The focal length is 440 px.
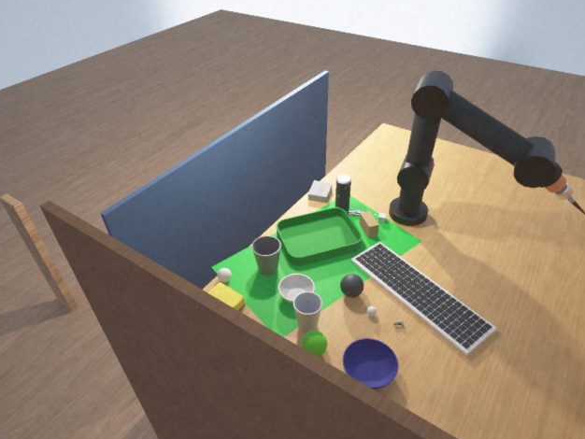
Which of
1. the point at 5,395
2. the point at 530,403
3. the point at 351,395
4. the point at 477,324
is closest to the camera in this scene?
the point at 351,395

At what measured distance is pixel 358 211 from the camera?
1557mm

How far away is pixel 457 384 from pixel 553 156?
2.177ft

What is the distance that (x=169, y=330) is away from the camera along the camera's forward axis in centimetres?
76.2

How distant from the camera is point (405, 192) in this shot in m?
1.47

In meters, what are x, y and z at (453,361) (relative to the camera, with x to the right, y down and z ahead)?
(0.413, 0.363, 1.116)

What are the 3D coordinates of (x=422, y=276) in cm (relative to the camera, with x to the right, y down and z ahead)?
(39.3, 17.1, 131.7)

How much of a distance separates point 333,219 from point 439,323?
0.52 metres

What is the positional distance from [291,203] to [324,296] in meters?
1.05

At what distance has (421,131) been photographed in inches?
51.53

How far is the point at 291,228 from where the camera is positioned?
1.52m

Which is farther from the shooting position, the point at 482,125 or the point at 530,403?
the point at 482,125

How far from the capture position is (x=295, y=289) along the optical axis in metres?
1.31

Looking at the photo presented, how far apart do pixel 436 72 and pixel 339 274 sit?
662 mm

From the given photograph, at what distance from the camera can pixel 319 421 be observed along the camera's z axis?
607 mm

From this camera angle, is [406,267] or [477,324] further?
[406,267]

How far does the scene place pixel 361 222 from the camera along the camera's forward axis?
150.9 cm
